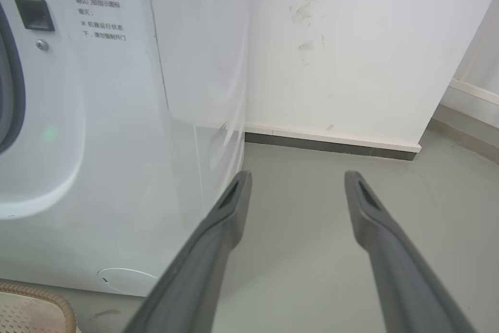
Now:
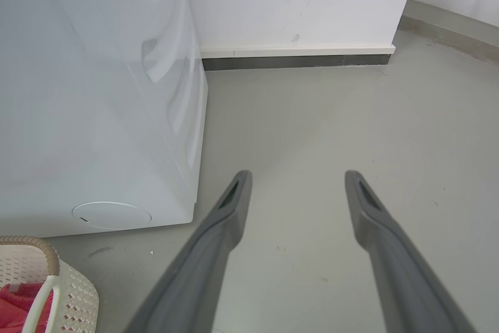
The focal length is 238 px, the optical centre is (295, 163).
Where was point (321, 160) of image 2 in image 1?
[341, 251]
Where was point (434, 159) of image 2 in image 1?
[459, 269]
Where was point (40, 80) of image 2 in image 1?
[126, 171]
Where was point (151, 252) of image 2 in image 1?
hidden
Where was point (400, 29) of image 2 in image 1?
[427, 129]
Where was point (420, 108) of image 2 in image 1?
[444, 210]
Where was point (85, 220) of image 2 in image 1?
[106, 281]
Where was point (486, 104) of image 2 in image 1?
out of view
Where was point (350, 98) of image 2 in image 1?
[375, 189]
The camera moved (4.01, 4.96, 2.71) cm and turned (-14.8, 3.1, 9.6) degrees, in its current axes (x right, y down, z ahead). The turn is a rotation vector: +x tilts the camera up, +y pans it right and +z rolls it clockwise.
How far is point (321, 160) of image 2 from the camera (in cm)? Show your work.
In image 1: (341, 251)
Lens distortion: small
Corrected for the turn = (341, 251) rotated by (14.8, -3.1, -9.6) degrees = (334, 179)
Parallax in y = 179 − 160 = 19 px
Pixels from centre = 179 − 163 = 16 px
Depth = (focal length × move down − pixels from centre × move ahead) ÷ parallax = (238 × 4.96 − 16 × 2.71) ÷ 19 = (1180.48 − 43.36) ÷ 19 = 1137.12 ÷ 19 = 59.8 cm
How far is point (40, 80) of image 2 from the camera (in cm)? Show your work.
In image 1: (126, 171)
Lens distortion: too large to triangulate
Depth ≈ 19.6 cm
